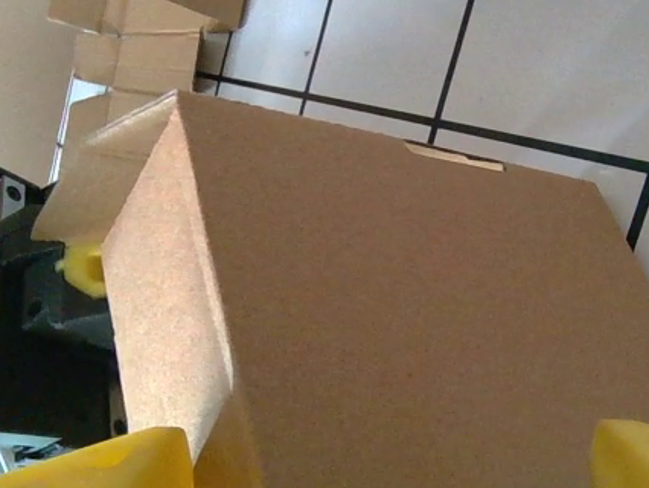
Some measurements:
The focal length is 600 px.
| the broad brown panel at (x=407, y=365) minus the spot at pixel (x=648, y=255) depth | -77 millimetres |
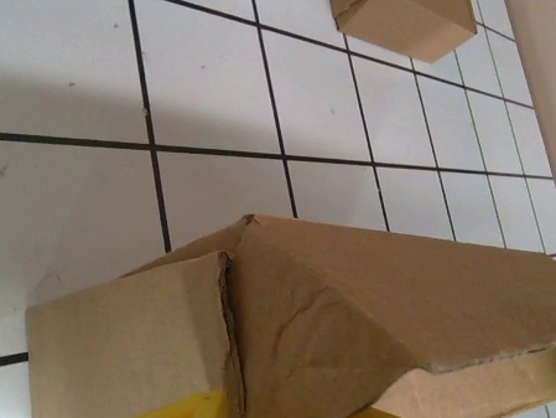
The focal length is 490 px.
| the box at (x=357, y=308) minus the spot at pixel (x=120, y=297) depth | -60 millimetres |
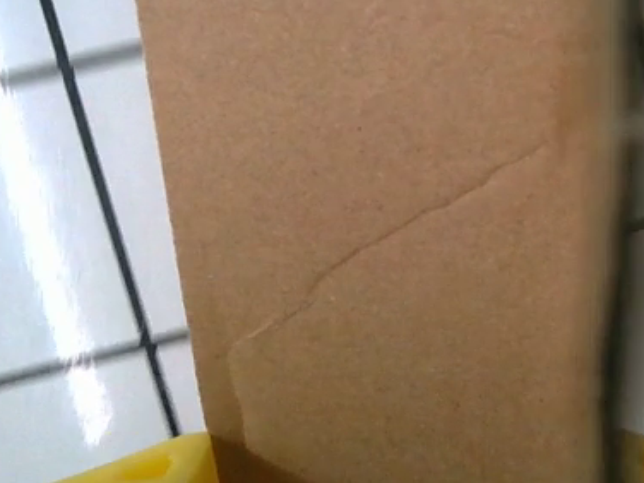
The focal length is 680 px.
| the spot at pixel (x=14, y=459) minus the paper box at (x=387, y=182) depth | 184 millimetres |
